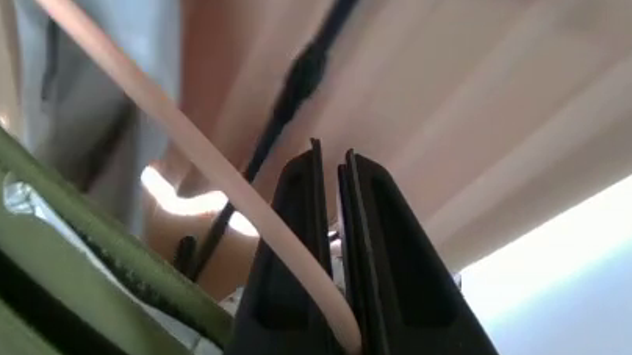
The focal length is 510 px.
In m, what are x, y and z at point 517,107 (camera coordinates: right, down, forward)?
(0.330, -0.116, 0.856)

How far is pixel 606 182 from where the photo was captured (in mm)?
920

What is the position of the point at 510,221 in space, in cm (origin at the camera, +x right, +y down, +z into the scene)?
(40.7, 9.2, 108.3)

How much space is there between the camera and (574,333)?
3.107ft

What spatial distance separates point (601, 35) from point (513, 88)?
0.145 meters

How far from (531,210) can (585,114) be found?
0.881 feet

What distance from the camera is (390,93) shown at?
919 mm

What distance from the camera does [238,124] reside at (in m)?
1.051

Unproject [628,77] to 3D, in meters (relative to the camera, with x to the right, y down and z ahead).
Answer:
(0.453, -0.145, 0.758)

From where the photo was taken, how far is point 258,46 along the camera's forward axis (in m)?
0.866

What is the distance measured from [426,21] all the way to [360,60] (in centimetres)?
13.6

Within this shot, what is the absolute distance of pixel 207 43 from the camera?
889mm

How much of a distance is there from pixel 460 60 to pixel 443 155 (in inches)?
8.76

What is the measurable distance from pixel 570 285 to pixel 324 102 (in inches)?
22.83

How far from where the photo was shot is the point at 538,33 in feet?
2.482

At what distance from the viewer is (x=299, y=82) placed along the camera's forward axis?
0.519 metres

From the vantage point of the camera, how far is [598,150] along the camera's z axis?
871 millimetres

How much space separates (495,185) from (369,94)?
1.026 ft
